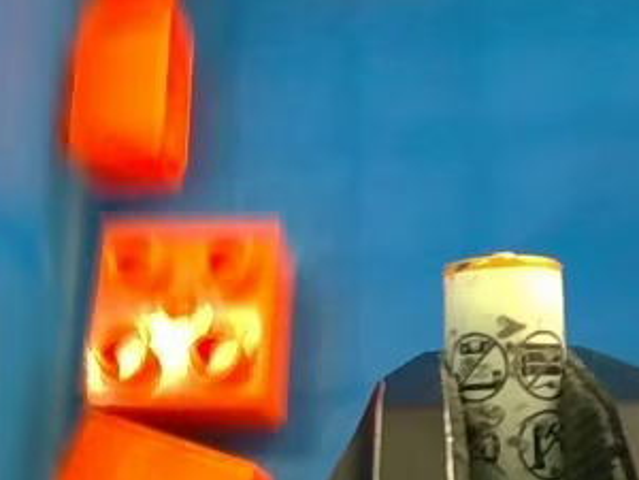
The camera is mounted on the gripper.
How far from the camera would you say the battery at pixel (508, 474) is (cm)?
The depth is 9.0 cm.

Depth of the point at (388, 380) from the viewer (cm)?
Around 9.1 cm.

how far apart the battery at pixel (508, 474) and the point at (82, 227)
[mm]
Approximately 109 mm.

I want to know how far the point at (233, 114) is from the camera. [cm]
I'd say 18.2 cm.

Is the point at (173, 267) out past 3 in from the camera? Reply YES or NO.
YES

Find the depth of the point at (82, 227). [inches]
About 6.7 in.

